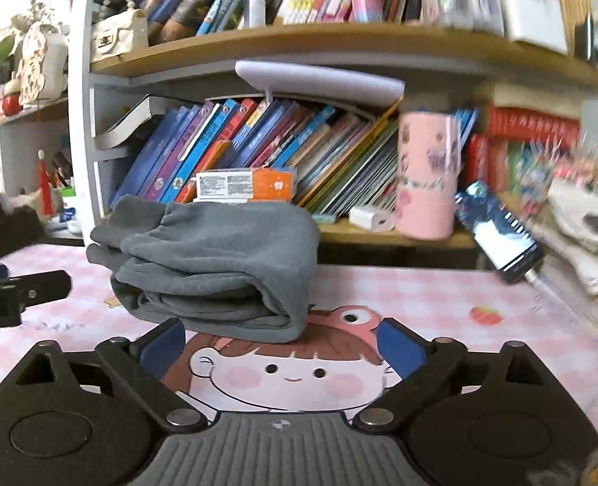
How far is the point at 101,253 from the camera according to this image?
28.5 centimetres

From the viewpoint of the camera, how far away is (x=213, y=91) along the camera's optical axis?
559mm

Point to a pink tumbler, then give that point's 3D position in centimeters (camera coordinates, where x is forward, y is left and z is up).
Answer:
(427, 176), at (38.6, -16.2, 8.4)

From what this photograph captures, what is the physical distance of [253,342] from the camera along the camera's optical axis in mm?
271

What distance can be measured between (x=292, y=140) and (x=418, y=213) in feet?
0.71

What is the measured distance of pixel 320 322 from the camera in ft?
1.00

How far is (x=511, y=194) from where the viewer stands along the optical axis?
1.576ft

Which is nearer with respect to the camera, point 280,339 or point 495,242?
point 280,339

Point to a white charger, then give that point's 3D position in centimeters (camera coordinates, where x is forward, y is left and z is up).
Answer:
(372,219), at (43.5, -9.9, 3.1)

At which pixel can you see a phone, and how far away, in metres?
(497, 233), 0.394 metres

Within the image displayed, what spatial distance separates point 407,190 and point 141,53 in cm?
44.9

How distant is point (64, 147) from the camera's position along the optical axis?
79.0cm

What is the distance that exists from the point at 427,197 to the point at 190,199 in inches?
14.83

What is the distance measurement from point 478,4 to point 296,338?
0.47 metres

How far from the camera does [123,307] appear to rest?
31.8 centimetres

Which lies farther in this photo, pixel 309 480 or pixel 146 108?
pixel 146 108

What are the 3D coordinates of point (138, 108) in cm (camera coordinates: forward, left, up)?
(46.4, 26.3, 22.5)

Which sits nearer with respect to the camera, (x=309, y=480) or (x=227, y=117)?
(x=309, y=480)

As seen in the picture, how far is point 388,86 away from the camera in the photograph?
1.162ft

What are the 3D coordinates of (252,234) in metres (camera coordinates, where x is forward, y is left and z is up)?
(0.307, 0.044, 0.009)
